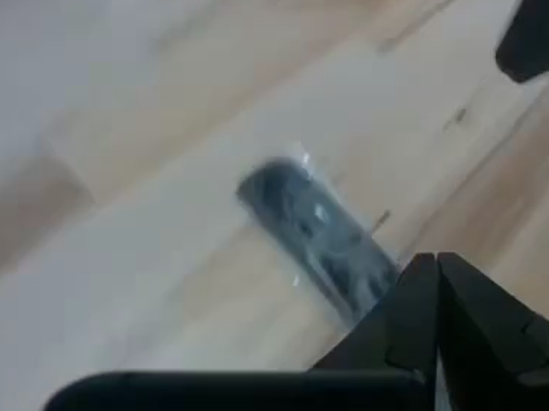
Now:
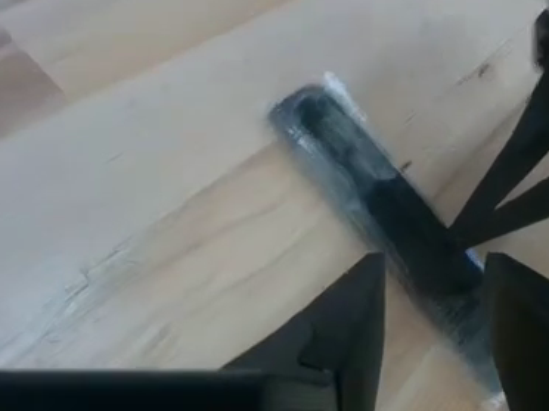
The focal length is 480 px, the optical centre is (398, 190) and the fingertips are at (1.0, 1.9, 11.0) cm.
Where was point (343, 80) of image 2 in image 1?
[308, 149]
